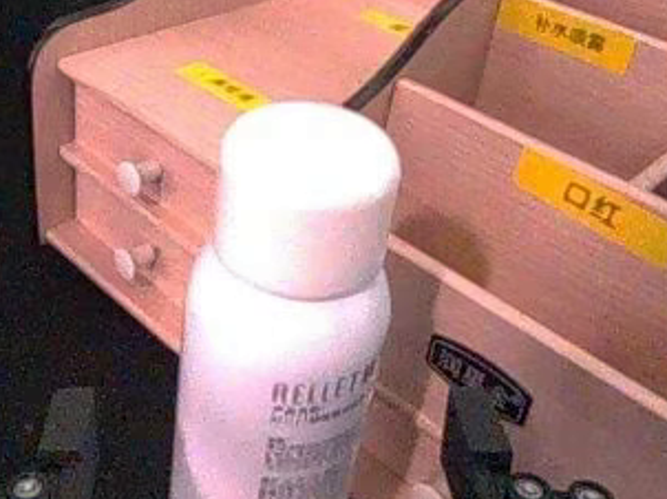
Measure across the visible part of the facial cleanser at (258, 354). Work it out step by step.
Physical size ≈ 4.1 cm
Edges: (181, 346), (378, 368)
Size in pixels = √((378 - 181)² + (368 - 346)²) = 198 px
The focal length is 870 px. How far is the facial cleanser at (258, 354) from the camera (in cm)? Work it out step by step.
Distance = focal length × physical size / size in pixels = 870 × 4.1 / 198 = 18.0 cm
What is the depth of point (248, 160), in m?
0.161
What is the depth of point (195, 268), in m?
0.181
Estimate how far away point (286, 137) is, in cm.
16.6
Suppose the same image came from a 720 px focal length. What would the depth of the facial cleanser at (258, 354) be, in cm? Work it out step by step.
Distance = focal length × physical size / size in pixels = 720 × 4.1 / 198 = 14.9 cm
